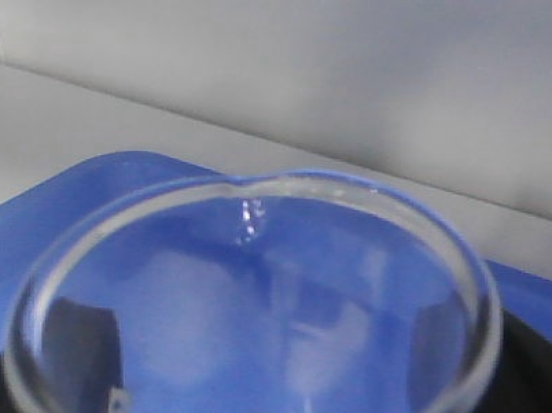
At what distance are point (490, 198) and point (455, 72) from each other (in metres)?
0.083

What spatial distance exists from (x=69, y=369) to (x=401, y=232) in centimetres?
5.2

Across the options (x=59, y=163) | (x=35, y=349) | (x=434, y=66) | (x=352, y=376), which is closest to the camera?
(x=35, y=349)

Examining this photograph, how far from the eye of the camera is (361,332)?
0.357 feet

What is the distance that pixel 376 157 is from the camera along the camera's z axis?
45.9cm

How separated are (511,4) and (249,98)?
20.0 cm

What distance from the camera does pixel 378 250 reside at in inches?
4.26

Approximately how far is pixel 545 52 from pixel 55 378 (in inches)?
13.69

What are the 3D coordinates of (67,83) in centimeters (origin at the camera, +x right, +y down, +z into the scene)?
(-18.9, -11.3, 61.2)

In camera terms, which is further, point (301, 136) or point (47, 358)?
point (301, 136)

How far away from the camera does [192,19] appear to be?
49.3 cm

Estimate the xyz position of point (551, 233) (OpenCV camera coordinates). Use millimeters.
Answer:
(155, 15, 388)

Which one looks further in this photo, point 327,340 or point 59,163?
point 59,163

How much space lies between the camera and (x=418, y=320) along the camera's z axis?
10.1cm

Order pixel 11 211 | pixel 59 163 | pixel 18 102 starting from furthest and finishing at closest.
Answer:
pixel 18 102, pixel 59 163, pixel 11 211

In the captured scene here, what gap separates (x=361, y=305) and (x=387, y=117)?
343 mm

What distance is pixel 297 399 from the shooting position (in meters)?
0.110

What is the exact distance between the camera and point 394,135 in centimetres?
44.2

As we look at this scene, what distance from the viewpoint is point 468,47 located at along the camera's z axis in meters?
0.390

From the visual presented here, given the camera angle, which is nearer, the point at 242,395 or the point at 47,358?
the point at 47,358

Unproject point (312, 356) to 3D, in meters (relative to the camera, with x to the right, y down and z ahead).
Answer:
(0.006, 0.024, 0.111)

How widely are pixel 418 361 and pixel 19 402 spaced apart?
53mm

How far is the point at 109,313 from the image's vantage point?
0.103 metres
